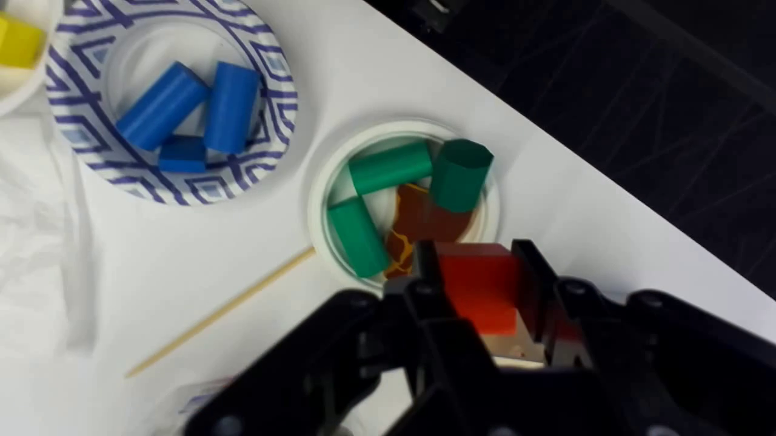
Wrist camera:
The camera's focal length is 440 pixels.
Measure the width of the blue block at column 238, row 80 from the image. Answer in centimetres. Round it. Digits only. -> 3
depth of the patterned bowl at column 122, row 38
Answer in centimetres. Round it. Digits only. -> 31
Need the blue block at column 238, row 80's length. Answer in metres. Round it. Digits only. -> 0.06
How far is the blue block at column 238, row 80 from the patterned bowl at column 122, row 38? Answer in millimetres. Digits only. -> 84
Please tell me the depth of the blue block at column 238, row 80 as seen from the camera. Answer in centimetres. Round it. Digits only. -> 32
